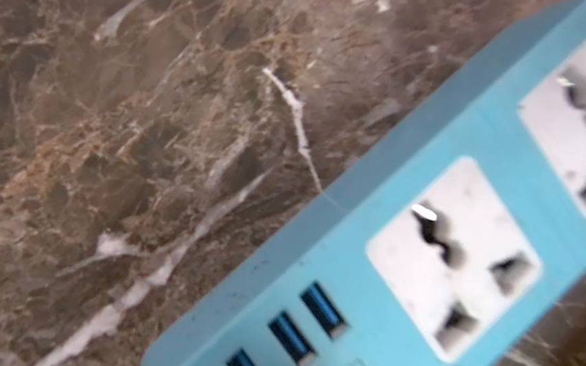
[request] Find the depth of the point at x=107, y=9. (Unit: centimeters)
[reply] 12.1 cm
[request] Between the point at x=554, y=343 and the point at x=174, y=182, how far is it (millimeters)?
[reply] 131 mm
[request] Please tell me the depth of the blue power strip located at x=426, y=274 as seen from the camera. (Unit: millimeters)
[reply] 115 mm
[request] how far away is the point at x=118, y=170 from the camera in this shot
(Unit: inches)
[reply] 4.7 in
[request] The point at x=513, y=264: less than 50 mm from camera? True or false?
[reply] false
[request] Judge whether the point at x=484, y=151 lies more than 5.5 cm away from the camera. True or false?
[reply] true
